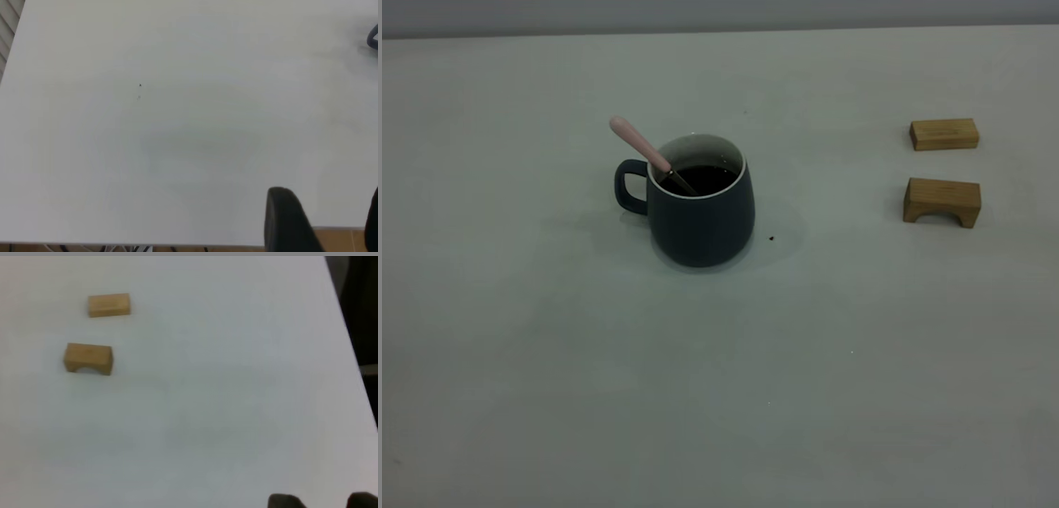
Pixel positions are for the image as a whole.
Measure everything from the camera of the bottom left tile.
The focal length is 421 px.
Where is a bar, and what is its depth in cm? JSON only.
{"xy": [109, 304], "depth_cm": 61.9}
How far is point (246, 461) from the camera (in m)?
0.506
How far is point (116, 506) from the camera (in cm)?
48.5
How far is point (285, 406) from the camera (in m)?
0.541
